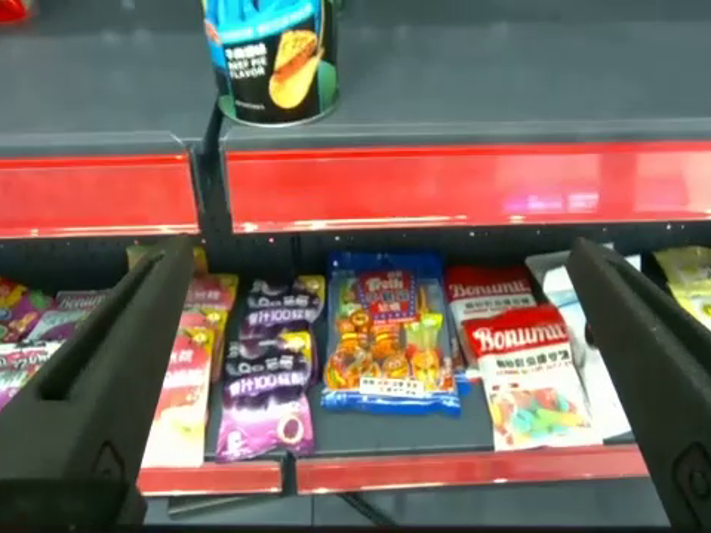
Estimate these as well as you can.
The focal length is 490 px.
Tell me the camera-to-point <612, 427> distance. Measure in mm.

556 millimeters

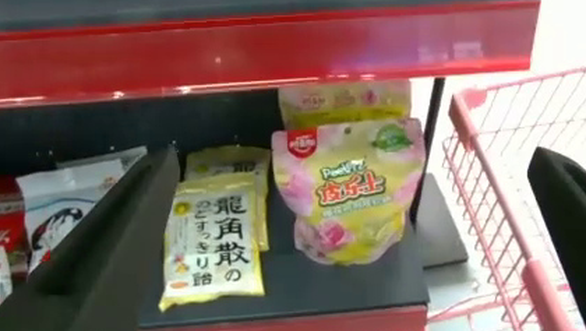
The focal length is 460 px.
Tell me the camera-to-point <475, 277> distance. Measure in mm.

1087 millimeters

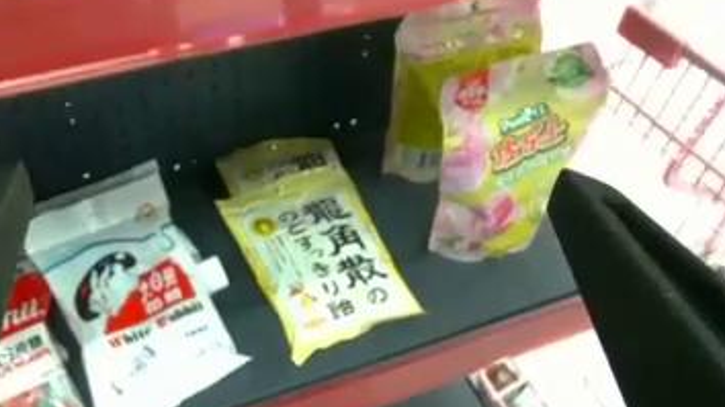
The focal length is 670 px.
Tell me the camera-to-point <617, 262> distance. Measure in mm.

117 millimeters

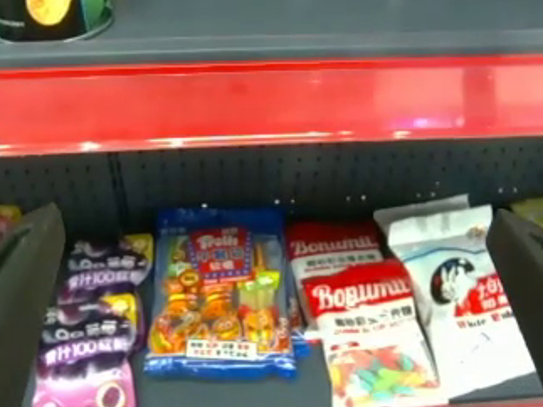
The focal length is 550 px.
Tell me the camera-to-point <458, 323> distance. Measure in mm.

611 millimeters

